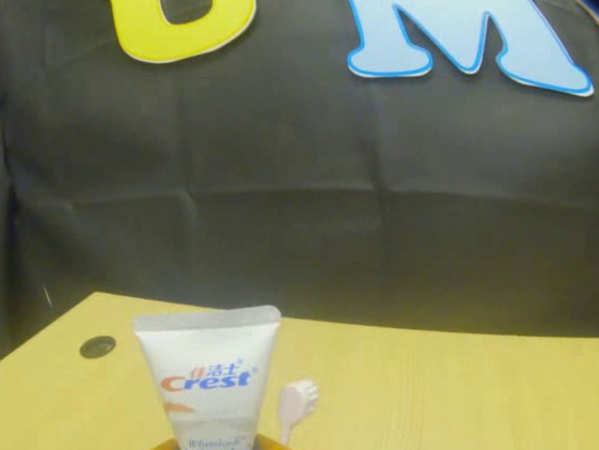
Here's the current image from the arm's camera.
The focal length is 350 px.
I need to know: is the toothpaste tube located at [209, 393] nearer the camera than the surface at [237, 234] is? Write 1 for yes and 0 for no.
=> 1
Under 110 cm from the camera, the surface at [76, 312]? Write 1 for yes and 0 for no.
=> 1
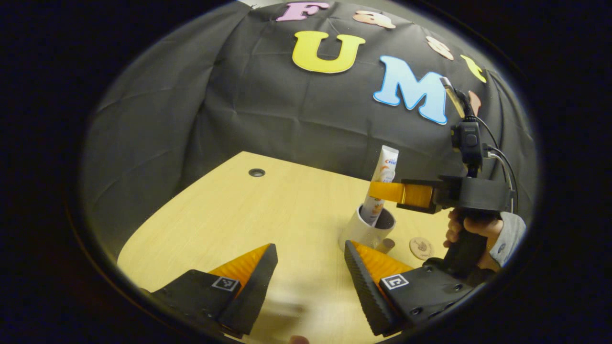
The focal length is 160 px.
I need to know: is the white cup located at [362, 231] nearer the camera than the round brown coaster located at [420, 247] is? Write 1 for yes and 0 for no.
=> 1
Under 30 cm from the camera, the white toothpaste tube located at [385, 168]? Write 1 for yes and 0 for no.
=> 1
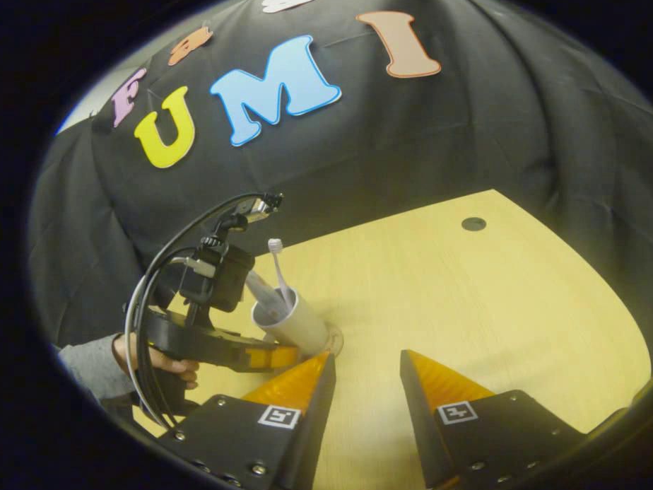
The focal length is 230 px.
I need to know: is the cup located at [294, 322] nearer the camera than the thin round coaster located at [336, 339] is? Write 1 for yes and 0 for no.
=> 1
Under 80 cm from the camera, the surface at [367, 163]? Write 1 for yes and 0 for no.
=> 1
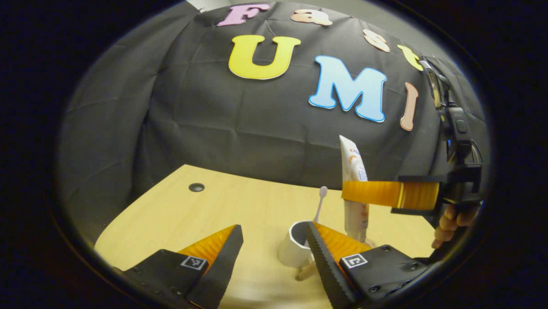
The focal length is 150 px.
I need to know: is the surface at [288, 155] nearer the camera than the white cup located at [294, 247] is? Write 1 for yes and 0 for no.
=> 0
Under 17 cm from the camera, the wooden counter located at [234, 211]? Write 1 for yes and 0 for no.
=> 0
